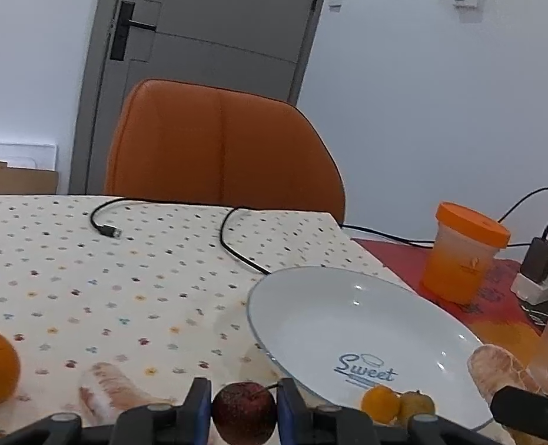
* **measured depth of the spot at pixel (116, 185) (mm):** 573
* **depth offset the spot at pixel (332, 85) relative to the spot at pixel (226, 115) (mm):** 842
* **the spot at pixel (384, 10) depth (from camera) (mm):** 1350
* **Euclidean the spot at pixel (515, 108)–the spot at pixel (226, 115) (mm):** 672
